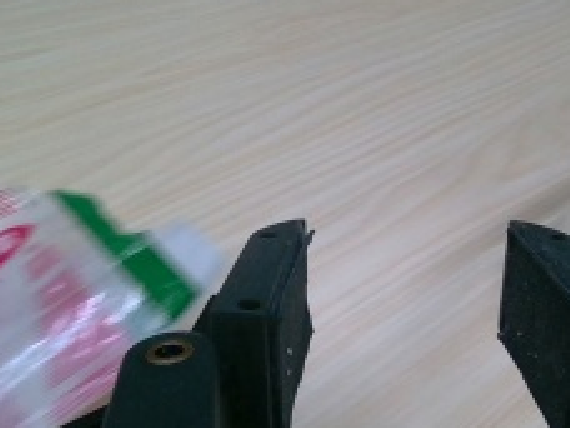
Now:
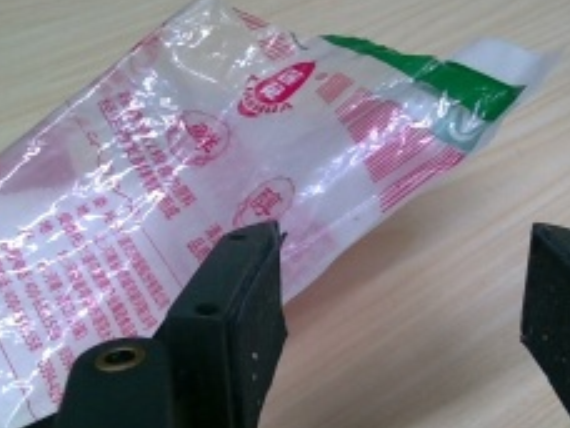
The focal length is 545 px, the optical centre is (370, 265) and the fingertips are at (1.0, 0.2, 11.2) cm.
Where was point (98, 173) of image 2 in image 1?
out of view
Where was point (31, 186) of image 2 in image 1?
out of view
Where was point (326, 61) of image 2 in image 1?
[43, 227]
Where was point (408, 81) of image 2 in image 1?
[111, 265]
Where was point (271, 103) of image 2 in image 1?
out of view
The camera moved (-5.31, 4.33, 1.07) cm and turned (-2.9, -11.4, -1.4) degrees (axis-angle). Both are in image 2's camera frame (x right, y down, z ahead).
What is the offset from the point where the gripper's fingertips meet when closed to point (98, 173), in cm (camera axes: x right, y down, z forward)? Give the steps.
Same point in image 1: out of view, so can't triangulate
Depth by eye ≈ 15.8 cm
Right of the camera = (x - centre x) * depth / focal length = (98 - 370) * 15.8 / 545 = -7.9 cm
Down from the camera = (y - centre y) * depth / focal length = (173 - 265) * 15.8 / 545 = -2.7 cm
From the fingertips = (right, down, depth) - fingertips = (-7.9, -2.7, 15.8) - (1.0, 0.2, 11.2) = (-8.9, -2.9, 4.6) cm
Between the fingers? no
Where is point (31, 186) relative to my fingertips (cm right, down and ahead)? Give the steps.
Same point in image 1: out of view, so can't triangulate
Depth by eye ≈ 15.3 cm
Right of the camera = (x - centre x) * depth / focal length = (31 - 370) * 15.3 / 545 = -9.5 cm
Down from the camera = (y - centre y) * depth / focal length = (186 - 265) * 15.3 / 545 = -2.2 cm
From the fingertips = (right, down, depth) - fingertips = (-9.5, -2.2, 15.3) - (1.0, 0.2, 11.2) = (-10.5, -2.4, 4.1) cm
Between the fingers? no
